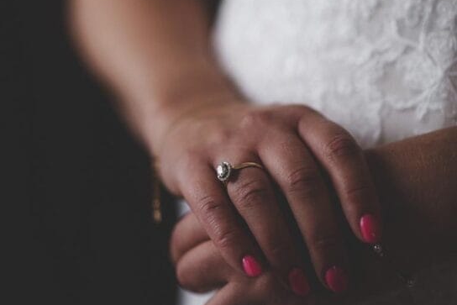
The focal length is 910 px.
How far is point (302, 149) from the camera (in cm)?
44.6
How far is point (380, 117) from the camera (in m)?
0.51
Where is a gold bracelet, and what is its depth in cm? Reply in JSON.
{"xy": [156, 194], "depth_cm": 54.9}
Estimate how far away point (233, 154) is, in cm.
45.9
